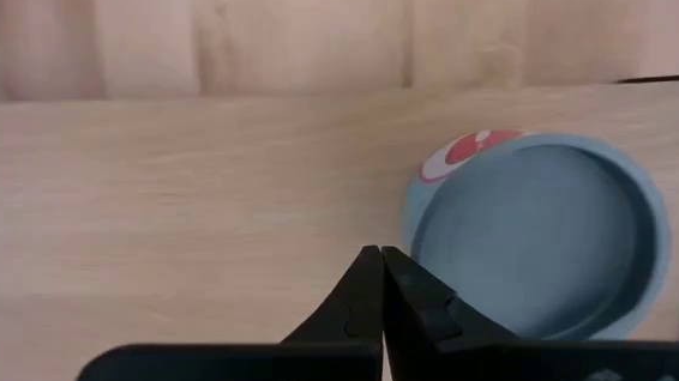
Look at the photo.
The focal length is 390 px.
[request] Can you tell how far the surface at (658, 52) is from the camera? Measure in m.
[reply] The depth is 0.159 m.
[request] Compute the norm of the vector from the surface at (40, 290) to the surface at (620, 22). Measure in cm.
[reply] ~25.6 cm
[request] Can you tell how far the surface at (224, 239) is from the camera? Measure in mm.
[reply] 141 mm, roughly.
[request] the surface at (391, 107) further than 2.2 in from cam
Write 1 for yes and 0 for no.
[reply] 1
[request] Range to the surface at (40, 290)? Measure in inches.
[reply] It's roughly 5.9 in from the lens.
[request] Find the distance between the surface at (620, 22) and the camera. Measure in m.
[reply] Around 0.157 m.
